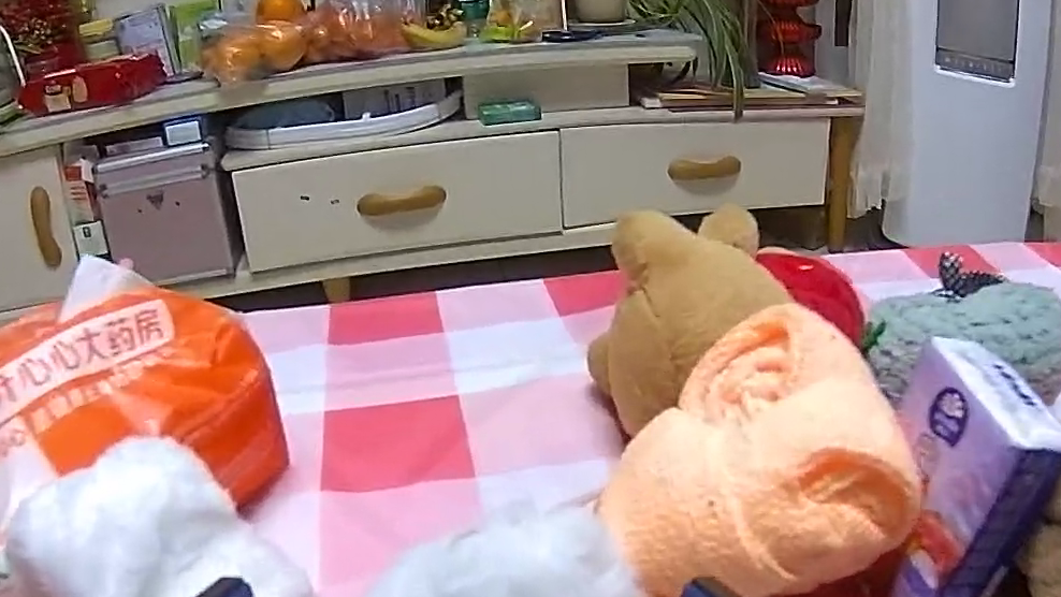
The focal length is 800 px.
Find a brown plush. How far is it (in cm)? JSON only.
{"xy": [692, 287], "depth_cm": 23.0}
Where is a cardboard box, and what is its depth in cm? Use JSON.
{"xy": [990, 447], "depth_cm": 15.3}
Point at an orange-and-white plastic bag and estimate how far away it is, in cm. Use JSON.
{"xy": [30, 403], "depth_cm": 18.7}
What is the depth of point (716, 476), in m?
0.16
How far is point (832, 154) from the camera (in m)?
1.29
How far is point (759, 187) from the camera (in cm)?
130.0
